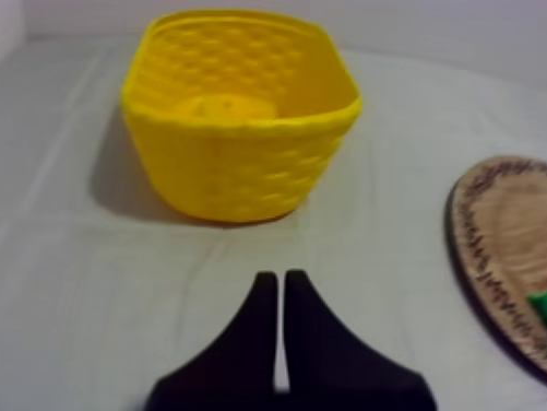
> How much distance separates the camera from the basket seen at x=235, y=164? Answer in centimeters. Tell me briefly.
Depth: 31.2 centimeters.
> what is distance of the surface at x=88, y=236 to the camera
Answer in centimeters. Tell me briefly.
35.3 centimeters.
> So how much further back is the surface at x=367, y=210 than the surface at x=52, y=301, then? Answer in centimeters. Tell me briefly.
Looks like 11.2 centimeters.
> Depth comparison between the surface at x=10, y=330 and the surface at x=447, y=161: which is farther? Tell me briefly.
The surface at x=447, y=161, it's more distant.
